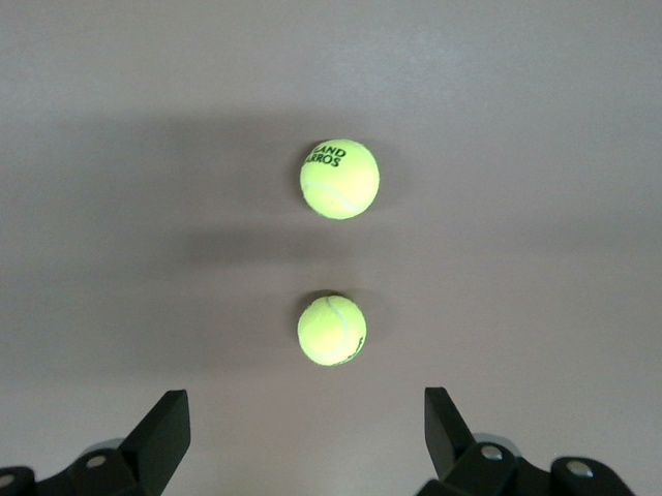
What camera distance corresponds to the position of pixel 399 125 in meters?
0.36

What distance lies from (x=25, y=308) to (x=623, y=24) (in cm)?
62.2

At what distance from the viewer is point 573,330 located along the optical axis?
442mm

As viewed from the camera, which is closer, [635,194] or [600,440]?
[635,194]

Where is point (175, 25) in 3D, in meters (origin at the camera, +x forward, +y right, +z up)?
(0.327, -0.130, 0.185)

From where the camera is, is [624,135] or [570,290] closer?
[624,135]

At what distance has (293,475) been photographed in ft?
1.65

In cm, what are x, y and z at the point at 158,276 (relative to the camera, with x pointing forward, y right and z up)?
(40.3, -17.6, -2.7)

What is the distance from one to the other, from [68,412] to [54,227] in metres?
0.22

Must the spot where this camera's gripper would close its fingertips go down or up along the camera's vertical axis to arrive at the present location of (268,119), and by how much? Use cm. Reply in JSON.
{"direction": "up", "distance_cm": 17.6}

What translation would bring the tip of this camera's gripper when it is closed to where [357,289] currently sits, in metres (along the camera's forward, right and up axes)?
(0.253, 0.036, 0.018)

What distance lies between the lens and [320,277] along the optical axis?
1.347 ft

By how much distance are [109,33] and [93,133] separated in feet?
0.28

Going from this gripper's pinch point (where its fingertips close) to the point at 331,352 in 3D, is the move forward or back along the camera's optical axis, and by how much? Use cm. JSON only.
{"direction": "forward", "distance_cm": 21.0}

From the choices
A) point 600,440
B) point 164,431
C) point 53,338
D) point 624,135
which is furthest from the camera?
point 600,440

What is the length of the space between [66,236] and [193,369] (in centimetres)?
18.9

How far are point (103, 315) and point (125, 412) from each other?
128mm

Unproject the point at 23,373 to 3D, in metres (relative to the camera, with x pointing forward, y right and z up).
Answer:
(0.436, -0.341, -0.136)

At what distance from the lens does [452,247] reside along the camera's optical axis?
0.40 meters

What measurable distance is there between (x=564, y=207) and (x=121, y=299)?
0.46m

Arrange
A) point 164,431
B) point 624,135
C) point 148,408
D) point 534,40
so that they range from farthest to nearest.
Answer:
point 148,408, point 624,135, point 534,40, point 164,431

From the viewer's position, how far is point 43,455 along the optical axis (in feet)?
1.55

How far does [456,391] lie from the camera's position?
0.47 m

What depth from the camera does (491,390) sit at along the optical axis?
466 mm

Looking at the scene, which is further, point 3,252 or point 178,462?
point 3,252

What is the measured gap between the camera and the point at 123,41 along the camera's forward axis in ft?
1.08

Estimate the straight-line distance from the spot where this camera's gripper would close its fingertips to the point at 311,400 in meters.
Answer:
0.32
